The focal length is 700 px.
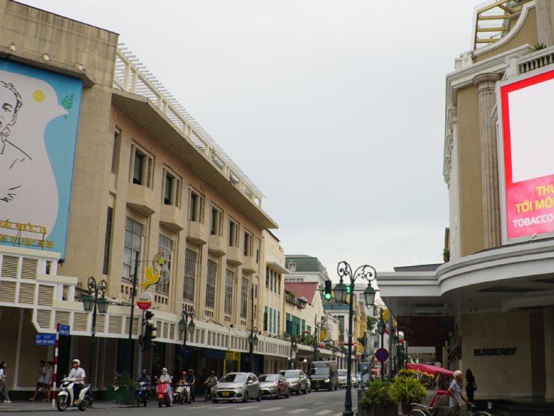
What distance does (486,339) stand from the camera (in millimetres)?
27837

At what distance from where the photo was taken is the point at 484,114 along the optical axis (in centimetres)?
2845

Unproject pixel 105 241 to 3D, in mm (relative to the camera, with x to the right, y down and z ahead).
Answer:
(-8304, 1609, 35047)

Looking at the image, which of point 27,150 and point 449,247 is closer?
point 27,150

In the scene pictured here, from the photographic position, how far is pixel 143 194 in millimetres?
38110

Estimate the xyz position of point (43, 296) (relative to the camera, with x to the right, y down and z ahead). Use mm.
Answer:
(-9605, 3659, 29903)

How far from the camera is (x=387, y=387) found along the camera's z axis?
20629mm

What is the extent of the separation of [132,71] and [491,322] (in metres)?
22.5

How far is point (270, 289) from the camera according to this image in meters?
69.5

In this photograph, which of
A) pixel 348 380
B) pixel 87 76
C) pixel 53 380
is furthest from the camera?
pixel 87 76

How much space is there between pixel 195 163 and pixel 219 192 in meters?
6.89

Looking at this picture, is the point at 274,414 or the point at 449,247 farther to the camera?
the point at 449,247

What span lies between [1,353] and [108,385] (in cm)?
530

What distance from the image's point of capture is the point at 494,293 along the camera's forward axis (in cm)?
2413

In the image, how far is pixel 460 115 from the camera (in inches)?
1184

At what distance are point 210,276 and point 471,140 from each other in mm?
26767

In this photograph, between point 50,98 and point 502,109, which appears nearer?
point 502,109

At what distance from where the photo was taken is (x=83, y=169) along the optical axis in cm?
3387

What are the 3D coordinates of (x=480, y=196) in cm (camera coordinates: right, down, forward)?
(843, -47, 2863)

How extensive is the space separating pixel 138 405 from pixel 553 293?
56.6 feet

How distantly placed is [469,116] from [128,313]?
18.4m

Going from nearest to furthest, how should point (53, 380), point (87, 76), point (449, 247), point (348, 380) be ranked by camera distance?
point (348, 380) → point (53, 380) → point (87, 76) → point (449, 247)

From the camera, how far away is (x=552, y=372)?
79.3 ft
